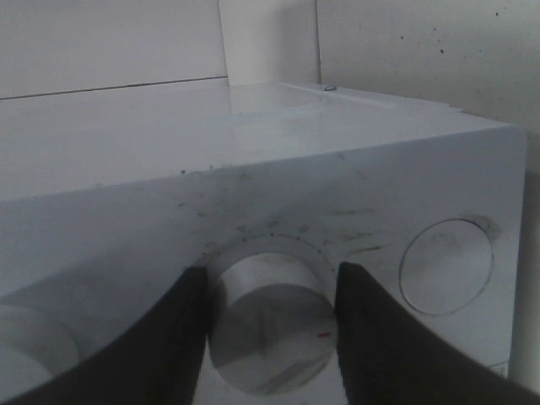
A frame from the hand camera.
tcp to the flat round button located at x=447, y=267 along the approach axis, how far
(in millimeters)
20 mm in the pointing direction.

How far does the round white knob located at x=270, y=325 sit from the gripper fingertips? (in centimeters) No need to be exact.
Looks like 1 cm.

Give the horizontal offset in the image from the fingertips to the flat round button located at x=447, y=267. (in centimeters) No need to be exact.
Close to 6 cm to the right.

